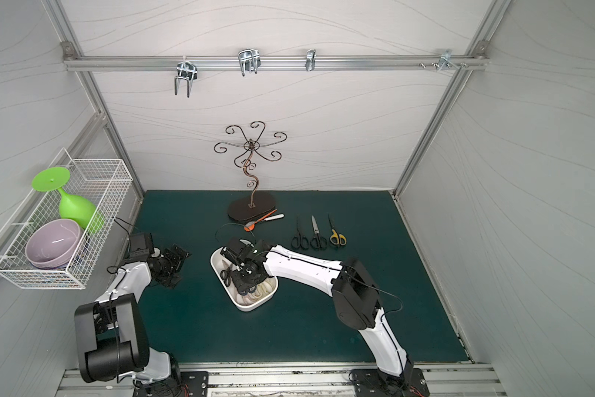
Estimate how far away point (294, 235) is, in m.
1.081
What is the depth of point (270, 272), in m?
0.649
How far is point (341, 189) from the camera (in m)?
1.274
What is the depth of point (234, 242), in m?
0.730
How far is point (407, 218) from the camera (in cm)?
121.5
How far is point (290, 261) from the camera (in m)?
0.613
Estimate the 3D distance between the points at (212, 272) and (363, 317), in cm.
52.9
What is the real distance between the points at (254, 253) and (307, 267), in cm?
14.6
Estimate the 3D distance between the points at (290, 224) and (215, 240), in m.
0.462
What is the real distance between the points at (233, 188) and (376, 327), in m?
0.867
